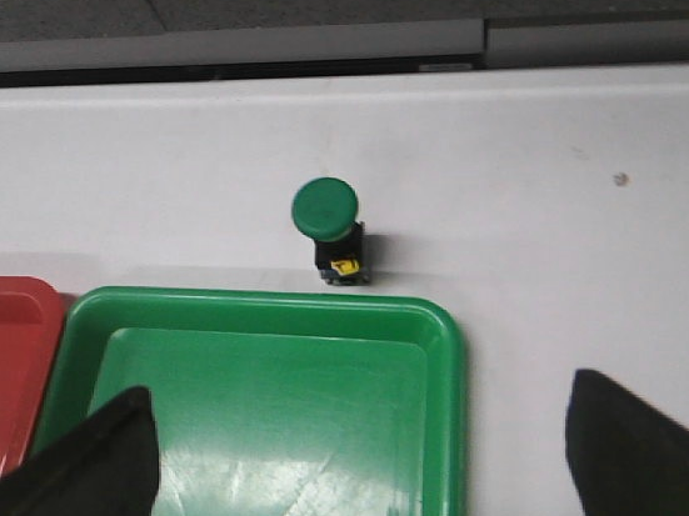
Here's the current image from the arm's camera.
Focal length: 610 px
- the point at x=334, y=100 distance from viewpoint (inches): 18.6
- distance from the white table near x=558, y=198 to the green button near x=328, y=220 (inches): 6.5
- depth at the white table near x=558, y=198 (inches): 16.0
